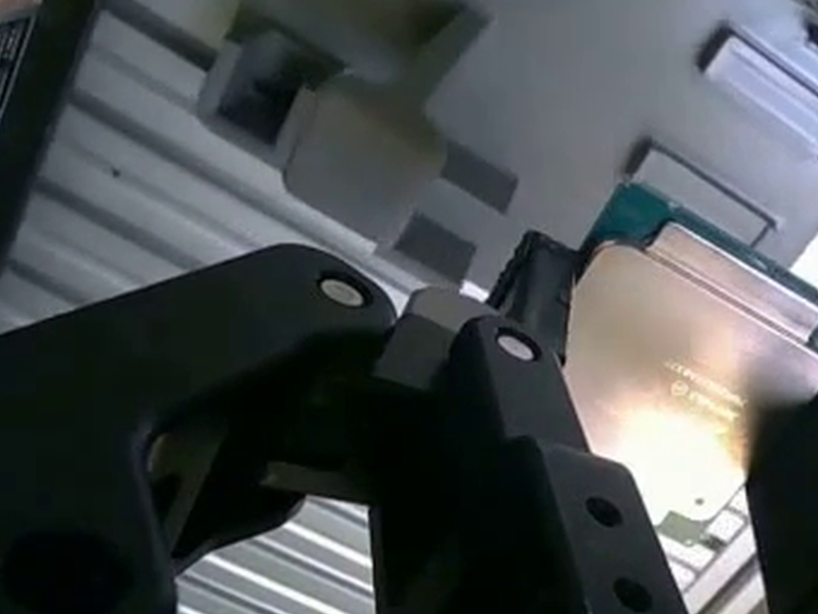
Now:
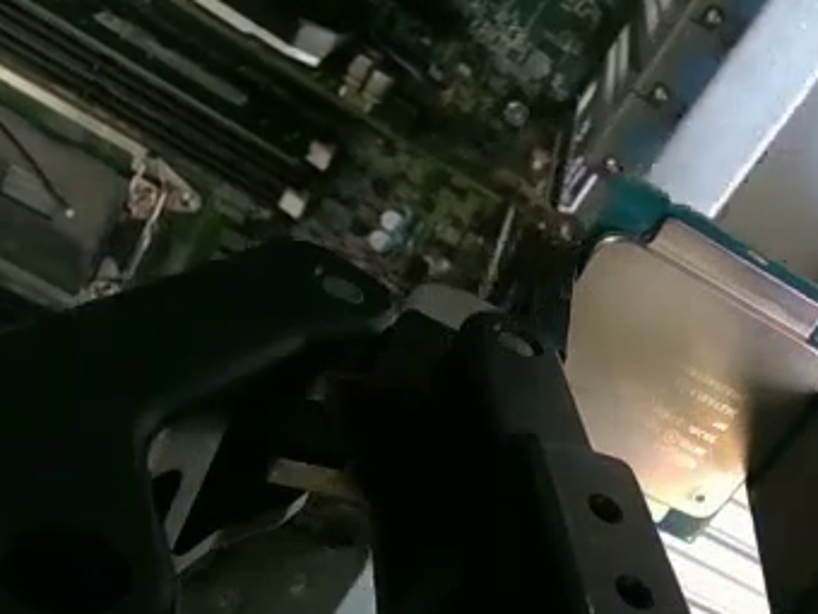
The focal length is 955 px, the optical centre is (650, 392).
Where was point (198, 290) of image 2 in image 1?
on the gripper
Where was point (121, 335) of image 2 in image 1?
on the gripper
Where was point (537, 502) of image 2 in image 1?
on the gripper
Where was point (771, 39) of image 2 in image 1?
out of view
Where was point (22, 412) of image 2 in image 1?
on the gripper
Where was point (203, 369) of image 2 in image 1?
on the gripper
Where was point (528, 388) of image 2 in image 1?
on the gripper
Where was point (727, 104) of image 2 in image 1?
out of view
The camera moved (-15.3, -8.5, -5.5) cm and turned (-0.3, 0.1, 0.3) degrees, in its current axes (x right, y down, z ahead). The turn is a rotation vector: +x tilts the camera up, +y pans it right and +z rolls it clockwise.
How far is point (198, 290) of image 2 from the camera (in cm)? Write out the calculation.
Same point in image 1: it moves with the camera, so can't triangulate
Depth by eye ~ 9.4 cm
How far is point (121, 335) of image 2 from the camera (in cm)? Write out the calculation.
Same point in image 1: it moves with the camera, so can't triangulate
Depth by eye ~ 8.4 cm
